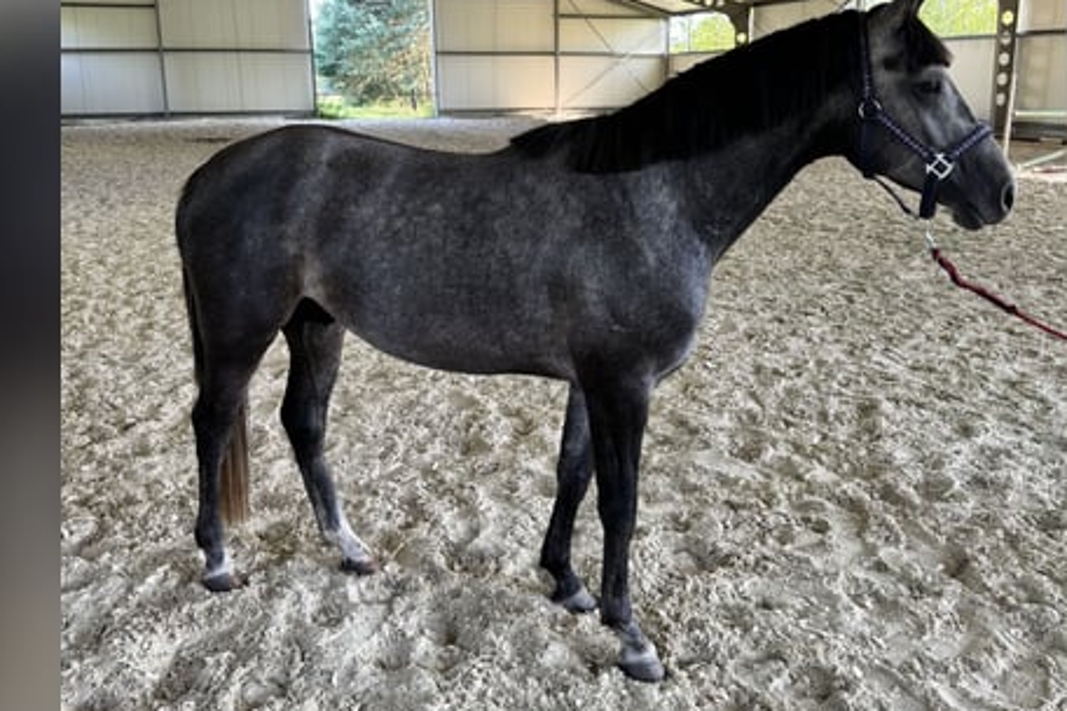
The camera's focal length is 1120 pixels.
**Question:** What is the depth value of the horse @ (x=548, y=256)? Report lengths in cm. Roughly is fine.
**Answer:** Estimated at 301 centimetres.

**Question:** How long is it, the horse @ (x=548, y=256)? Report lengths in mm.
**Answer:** I'd say 2220 millimetres.

